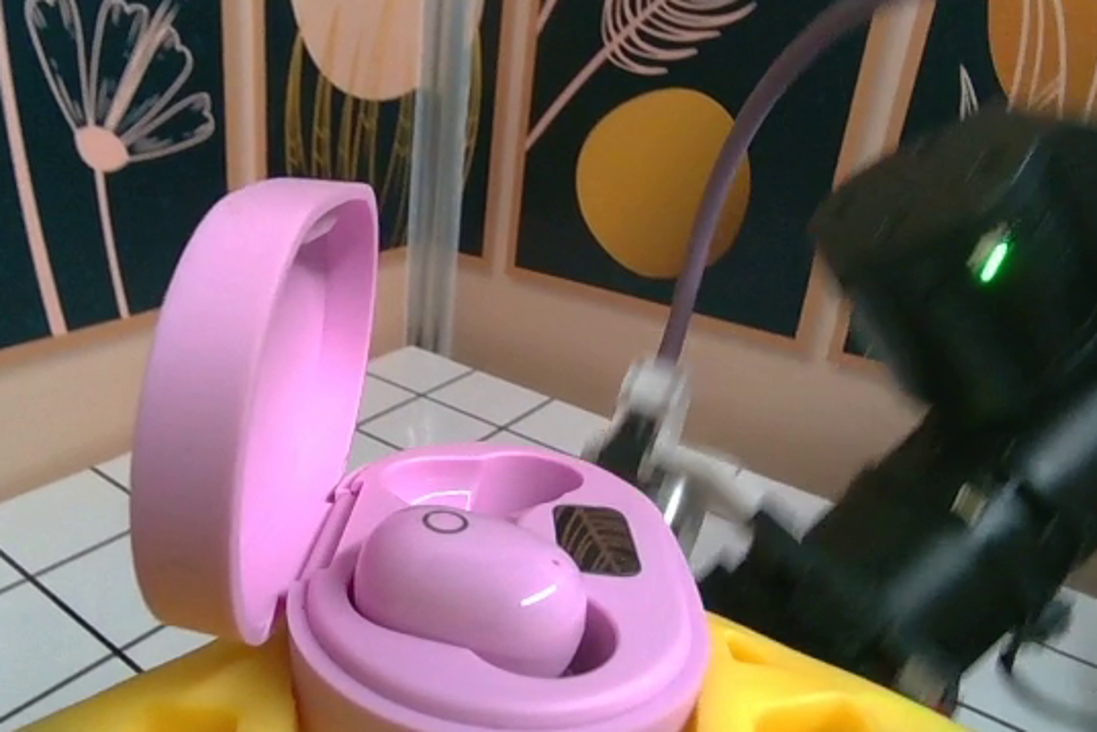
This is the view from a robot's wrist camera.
Measure how far the lid seen at (x=254, y=383) and the earbud seen at (x=454, y=577) are from each other.
0.024 metres.
What size is the earbud along its longest edge?
0.021 metres.
Give me the range from the camera to the earbud.
0.069 metres.
